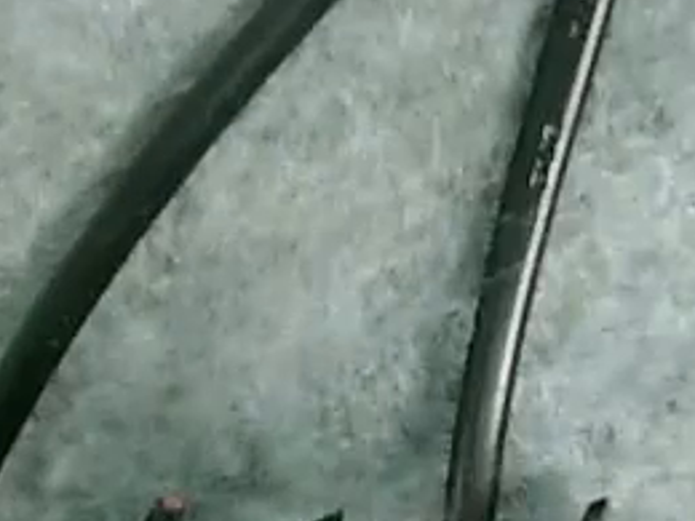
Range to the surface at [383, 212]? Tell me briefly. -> Looking through the camera, the surface at [383, 212] is about 12.3 cm away.
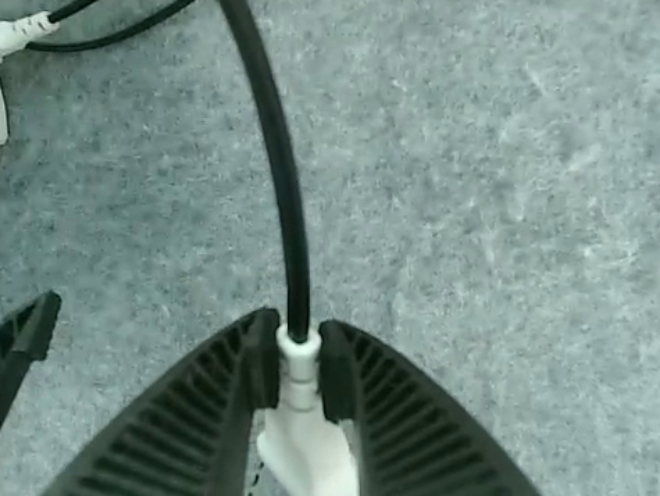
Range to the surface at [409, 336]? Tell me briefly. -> Looking through the camera, the surface at [409, 336] is about 25.1 cm away.
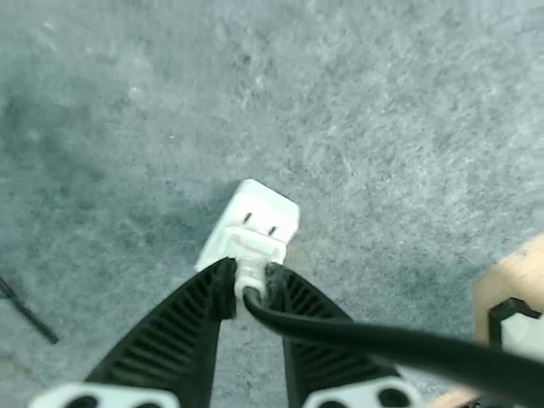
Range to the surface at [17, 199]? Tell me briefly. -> Looking through the camera, the surface at [17, 199] is about 18.5 cm away.
